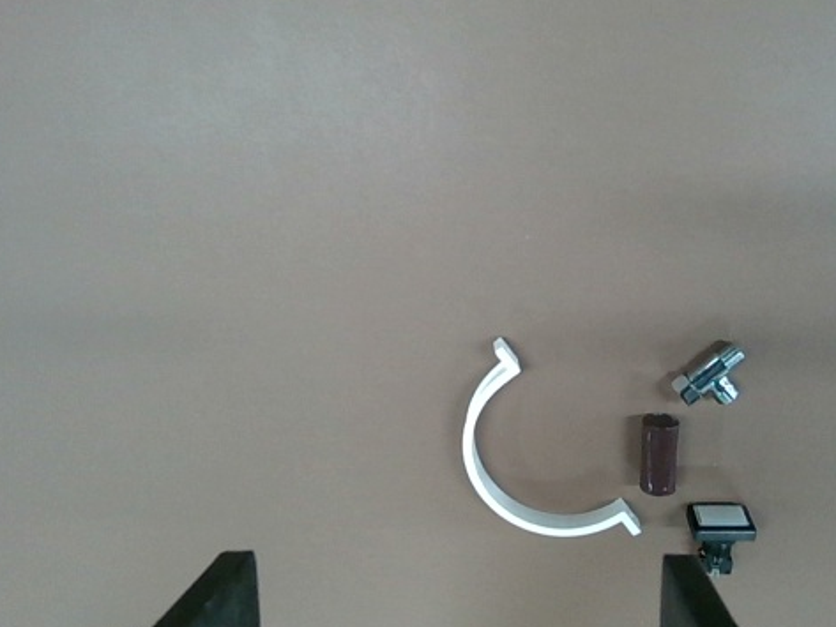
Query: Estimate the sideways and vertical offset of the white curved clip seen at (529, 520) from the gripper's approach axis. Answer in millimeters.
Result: right: 32 and down: 129
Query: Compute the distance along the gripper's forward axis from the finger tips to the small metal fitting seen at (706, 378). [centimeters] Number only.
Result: 36.9
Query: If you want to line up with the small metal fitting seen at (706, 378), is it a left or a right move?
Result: right
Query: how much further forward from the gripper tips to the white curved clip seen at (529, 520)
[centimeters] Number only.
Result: 39.9
